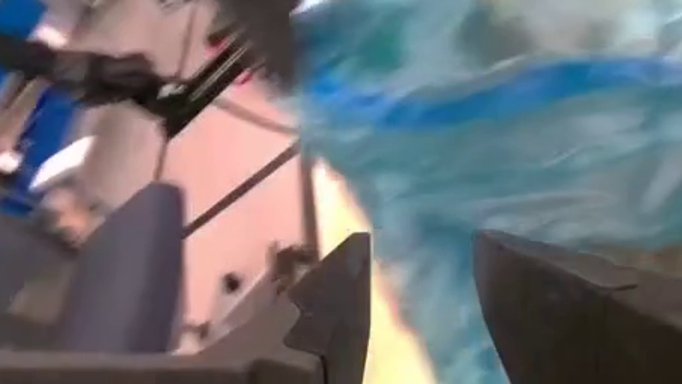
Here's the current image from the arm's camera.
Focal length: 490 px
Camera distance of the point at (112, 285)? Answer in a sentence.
The distance between the lens and the point at (112, 285) is 4.0 feet.

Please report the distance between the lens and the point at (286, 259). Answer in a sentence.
Along the camera's viewing axis, the point at (286, 259) is 1.3 feet out.

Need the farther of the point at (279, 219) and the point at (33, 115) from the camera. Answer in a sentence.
Seen from the camera, of the point at (279, 219) and the point at (33, 115) the further one is the point at (33, 115).

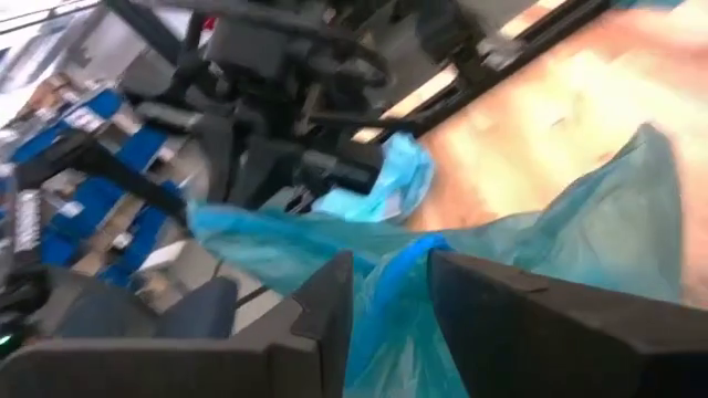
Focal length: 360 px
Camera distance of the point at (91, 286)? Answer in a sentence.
The distance between the lens and the point at (91, 286) is 4.5 feet.

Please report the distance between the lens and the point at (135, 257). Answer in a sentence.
Along the camera's viewing axis, the point at (135, 257) is 10.8 feet out.

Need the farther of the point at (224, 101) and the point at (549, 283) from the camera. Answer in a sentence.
Seen from the camera, of the point at (224, 101) and the point at (549, 283) the further one is the point at (224, 101).

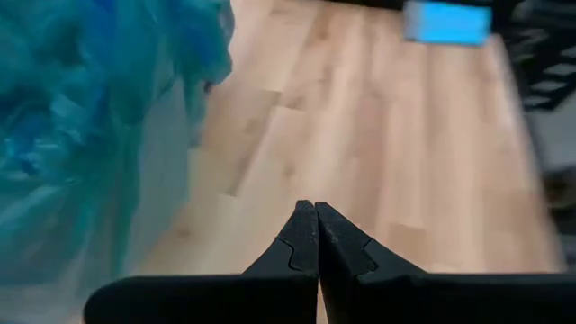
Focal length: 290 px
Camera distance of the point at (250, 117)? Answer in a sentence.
The distance between the lens and the point at (250, 117) is 1.4 feet.

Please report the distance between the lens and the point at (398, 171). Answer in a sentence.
Along the camera's viewing axis, the point at (398, 171) is 1.2 feet out.

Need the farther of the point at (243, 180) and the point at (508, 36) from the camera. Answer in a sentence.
Seen from the camera, of the point at (243, 180) and the point at (508, 36) the further one is the point at (508, 36).

